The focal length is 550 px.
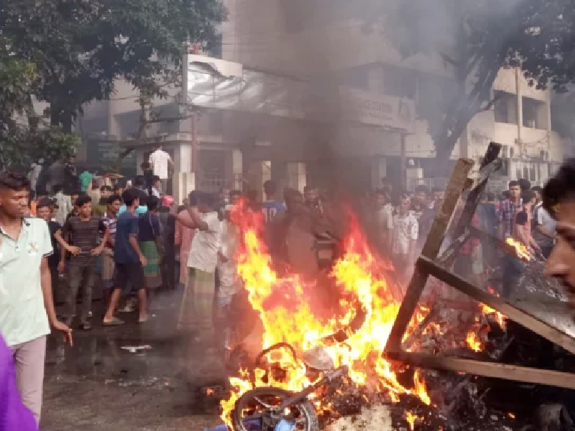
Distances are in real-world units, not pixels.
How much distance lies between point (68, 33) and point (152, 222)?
18.9ft

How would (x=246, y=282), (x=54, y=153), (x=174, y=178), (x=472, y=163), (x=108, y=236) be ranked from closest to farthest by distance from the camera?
(x=472, y=163) → (x=246, y=282) → (x=108, y=236) → (x=54, y=153) → (x=174, y=178)

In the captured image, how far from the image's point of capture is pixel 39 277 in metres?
3.70

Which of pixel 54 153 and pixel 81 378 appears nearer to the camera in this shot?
pixel 81 378

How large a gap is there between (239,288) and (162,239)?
10.7 ft

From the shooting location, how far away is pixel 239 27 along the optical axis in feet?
50.8

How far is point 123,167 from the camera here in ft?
63.5

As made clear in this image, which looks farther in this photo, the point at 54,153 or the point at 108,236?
the point at 54,153

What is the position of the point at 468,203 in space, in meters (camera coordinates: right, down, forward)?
(1.50, -0.10, 4.52)

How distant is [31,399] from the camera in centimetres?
349

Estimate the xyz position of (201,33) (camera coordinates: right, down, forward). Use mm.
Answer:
(-2215, -4675, 14085)

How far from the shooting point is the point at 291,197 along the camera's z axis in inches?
311

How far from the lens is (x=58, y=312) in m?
8.39

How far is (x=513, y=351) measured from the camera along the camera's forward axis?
457cm

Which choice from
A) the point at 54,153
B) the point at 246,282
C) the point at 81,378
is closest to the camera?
the point at 81,378

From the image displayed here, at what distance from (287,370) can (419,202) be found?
7848 mm

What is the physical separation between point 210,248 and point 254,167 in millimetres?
11856

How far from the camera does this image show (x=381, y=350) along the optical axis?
4877 mm

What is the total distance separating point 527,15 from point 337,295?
904 cm

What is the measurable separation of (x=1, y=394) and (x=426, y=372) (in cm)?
401

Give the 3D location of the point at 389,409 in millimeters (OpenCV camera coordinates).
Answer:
(836, 1589, 4467)

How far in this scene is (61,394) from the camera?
519 centimetres
